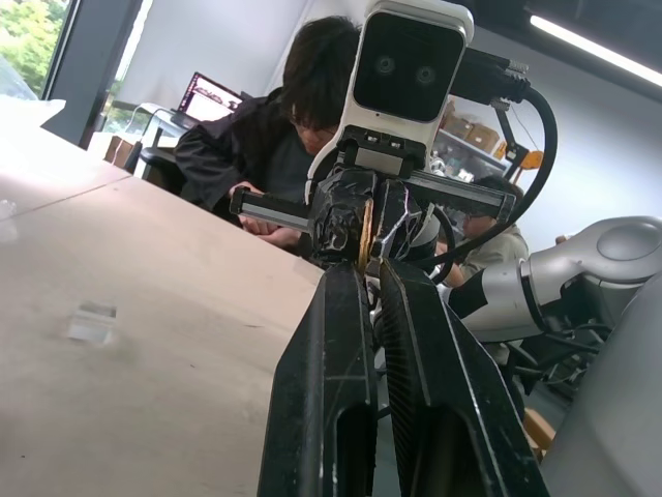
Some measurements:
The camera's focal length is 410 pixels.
The estimated depth of the point at (78, 278) from the camera is 36.6 centimetres.
The estimated depth of the point at (230, 352) from the camera is 38.0 centimetres.
The estimated depth of the point at (501, 65) from the camera is 18.1 centimetres.
The estimated depth of the point at (391, 262) from the camera is 9.2 centimetres.
The estimated depth of the point at (400, 125) from the camera is 18.3 centimetres.
The estimated depth of the point at (173, 171) from the camera is 103.1 centimetres.
The z-distance from the camera to the point at (152, 196) is 65.5 centimetres.
Measured point to point, the point at (391, 262) and the point at (230, 352) are 32.3 centimetres apart.
